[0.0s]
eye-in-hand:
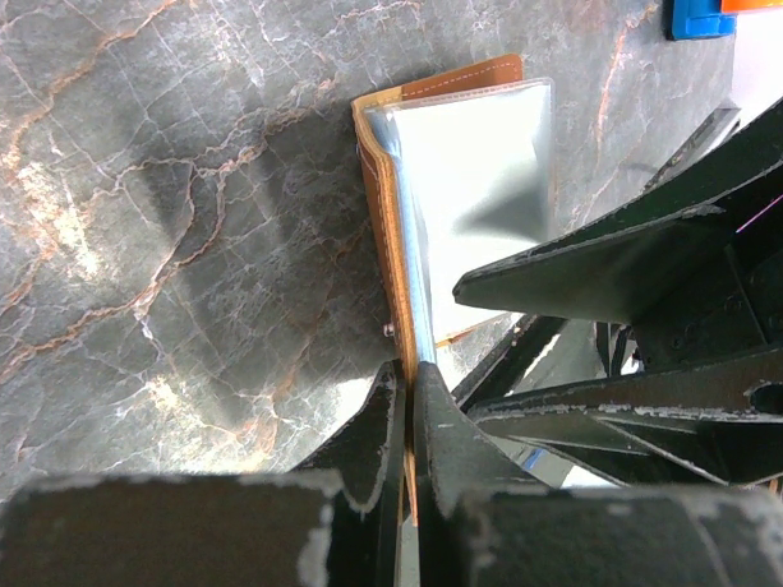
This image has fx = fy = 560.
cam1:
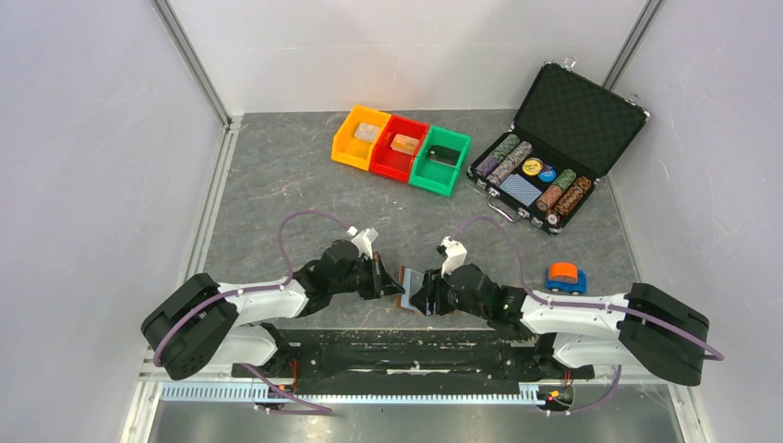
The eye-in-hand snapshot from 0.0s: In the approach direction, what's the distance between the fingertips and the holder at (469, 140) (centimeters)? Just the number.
9.1
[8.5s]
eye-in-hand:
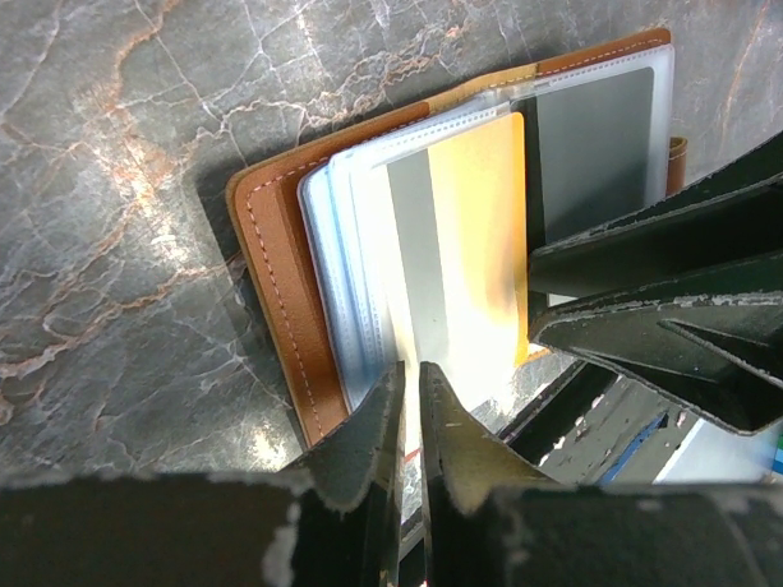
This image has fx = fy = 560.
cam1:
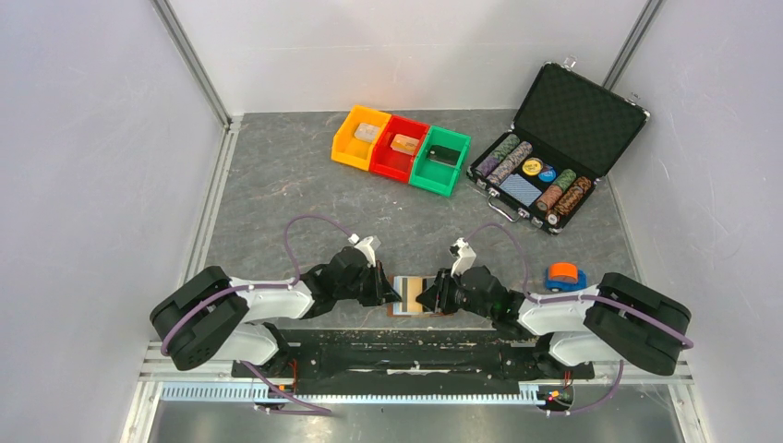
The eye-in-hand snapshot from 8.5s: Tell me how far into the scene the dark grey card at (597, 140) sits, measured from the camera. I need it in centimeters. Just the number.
17.7
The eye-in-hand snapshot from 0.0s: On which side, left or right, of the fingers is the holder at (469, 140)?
right
